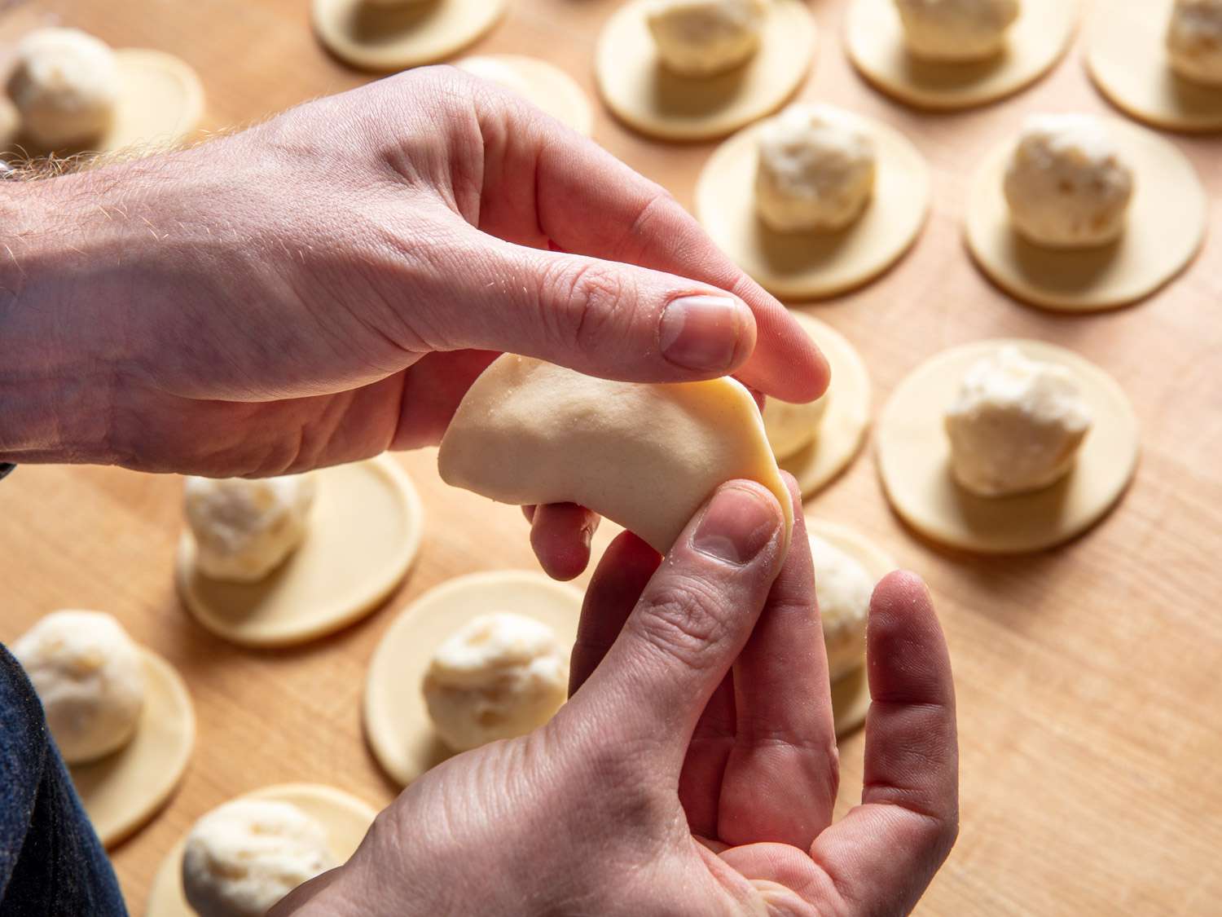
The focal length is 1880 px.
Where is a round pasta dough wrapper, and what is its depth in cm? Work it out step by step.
Position in the image: (606, 444)
Opposite edges: (447, 429), (775, 461)
Span in pixels = √((775 − 447)² + (461 − 429)²) = 330 px
Actual span ≈ 7.1 cm
Distance from the camera = focal length × actual span / span in pixels = 1880 × 7.1 / 330 = 40.4 cm
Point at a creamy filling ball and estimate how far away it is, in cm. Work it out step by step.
Position in the image: (85, 681)
Opposite edges: (60, 611), (109, 753)
Span in pixels = √((109 − 60)² + (753 − 611)²) = 150 px
Actual span ≈ 4.0 cm
Distance from the camera = focal length × actual span / span in pixels = 1880 × 4.0 / 150 = 50.1 cm
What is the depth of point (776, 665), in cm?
41.1
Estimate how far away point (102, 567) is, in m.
0.55
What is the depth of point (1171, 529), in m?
0.51
